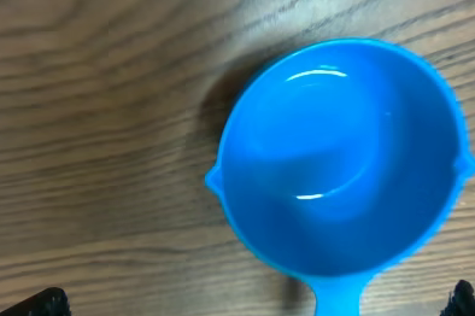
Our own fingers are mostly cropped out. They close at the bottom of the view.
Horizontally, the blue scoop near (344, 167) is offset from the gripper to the right.
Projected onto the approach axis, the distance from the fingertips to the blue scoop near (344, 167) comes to 9.4 cm.
